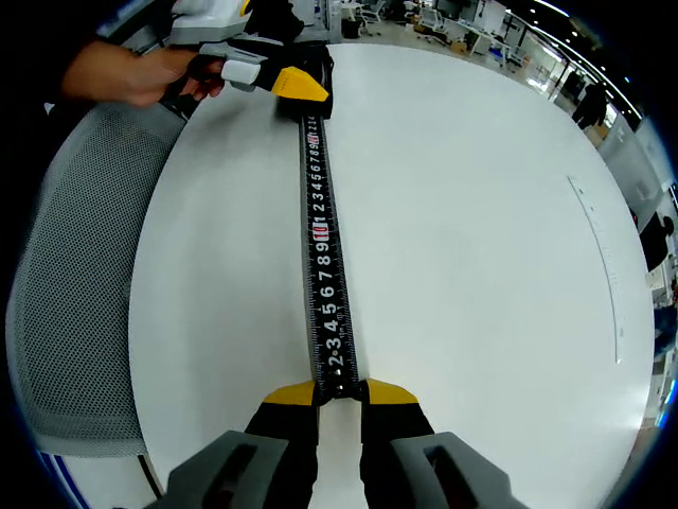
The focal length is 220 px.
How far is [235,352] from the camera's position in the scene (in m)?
0.13

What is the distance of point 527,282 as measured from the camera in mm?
140

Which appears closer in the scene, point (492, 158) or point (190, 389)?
point (190, 389)

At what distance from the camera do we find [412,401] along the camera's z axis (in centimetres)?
8.0

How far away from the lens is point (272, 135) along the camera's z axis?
190 mm

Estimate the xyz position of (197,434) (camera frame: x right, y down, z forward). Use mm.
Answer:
(-110, 126, 111)

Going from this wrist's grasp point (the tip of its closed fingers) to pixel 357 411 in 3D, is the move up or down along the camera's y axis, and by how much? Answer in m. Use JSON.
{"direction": "down", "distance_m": 0.026}

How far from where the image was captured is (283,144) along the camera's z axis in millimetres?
184

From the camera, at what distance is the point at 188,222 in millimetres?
163

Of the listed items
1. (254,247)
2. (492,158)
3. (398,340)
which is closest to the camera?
(398,340)

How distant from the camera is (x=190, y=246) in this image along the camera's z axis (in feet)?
0.51

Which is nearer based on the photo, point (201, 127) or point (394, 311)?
point (394, 311)

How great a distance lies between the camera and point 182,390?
0.12 meters

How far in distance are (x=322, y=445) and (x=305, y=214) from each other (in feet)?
0.50

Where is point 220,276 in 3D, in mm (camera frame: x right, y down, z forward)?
(-88, 4, 148)

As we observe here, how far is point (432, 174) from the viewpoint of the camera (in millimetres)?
170

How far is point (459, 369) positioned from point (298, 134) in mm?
243

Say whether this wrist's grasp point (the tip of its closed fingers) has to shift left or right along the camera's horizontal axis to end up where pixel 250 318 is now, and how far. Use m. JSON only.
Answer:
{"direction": "left", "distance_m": 0.064}

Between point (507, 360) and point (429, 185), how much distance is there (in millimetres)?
153

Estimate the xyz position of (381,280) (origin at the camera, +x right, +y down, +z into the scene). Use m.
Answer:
(0.027, 0.006, 0.144)

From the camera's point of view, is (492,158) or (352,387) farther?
(492,158)

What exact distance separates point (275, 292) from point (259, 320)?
0.88 inches

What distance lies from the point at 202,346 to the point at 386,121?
10.33 inches

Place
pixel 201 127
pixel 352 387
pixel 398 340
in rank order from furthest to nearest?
pixel 201 127
pixel 398 340
pixel 352 387

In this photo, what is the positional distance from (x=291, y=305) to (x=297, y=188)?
0.09 m

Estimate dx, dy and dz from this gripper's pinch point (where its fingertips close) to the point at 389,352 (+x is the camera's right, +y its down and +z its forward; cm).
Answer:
(2.6, -1.1, 0.5)

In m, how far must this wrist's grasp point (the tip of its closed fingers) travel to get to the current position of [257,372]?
0.06
